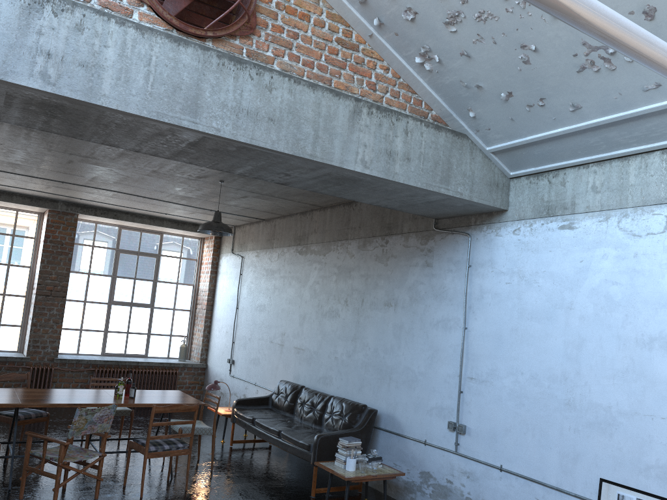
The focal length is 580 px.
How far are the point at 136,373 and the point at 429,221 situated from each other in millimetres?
7607

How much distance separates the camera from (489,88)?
5.19 metres

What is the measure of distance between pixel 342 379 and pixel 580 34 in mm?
5607

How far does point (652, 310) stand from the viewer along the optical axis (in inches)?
186

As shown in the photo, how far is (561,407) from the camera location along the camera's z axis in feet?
17.4

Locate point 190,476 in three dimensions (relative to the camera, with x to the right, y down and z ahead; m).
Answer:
(-1.77, 2.81, 7.15)

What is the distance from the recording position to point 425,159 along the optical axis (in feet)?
18.3

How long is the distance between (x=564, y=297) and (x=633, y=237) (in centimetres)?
83

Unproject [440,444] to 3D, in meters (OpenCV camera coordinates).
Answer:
(1.21, 2.19, 6.52)

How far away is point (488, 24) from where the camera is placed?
459 cm

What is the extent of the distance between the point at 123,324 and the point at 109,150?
6.60 meters

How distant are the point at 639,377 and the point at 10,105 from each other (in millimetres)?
5315

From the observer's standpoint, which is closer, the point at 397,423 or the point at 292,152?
the point at 292,152

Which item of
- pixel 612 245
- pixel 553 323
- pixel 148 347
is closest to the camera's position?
pixel 612 245

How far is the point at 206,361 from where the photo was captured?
12.9 meters

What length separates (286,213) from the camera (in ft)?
34.1

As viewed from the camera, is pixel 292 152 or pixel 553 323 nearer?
pixel 292 152

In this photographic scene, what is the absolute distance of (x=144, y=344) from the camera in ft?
42.5

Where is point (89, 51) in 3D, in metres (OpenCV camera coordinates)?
(-1.68, -1.36, 3.97)

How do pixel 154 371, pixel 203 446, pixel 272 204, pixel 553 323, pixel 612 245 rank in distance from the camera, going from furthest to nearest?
pixel 154 371 → pixel 272 204 → pixel 203 446 → pixel 553 323 → pixel 612 245

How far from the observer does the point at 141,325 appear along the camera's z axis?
1296 centimetres

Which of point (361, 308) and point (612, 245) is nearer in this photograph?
point (612, 245)

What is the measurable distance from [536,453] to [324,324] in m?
4.12
